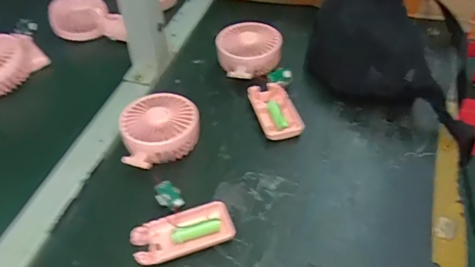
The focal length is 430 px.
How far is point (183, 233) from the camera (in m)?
0.419
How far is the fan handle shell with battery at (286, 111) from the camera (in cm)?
54.3
